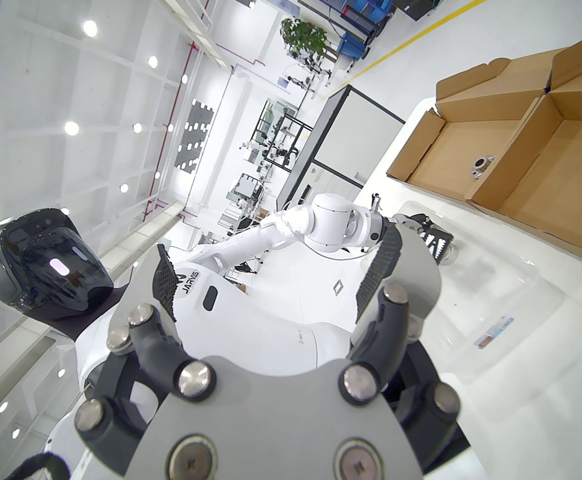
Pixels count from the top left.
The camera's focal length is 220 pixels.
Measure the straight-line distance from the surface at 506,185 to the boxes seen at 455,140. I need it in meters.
0.25 metres
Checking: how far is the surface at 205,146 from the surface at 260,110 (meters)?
1.71 metres
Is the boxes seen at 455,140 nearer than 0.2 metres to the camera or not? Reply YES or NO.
NO
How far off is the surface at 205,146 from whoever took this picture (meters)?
5.72 metres
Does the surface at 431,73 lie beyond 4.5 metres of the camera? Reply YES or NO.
NO
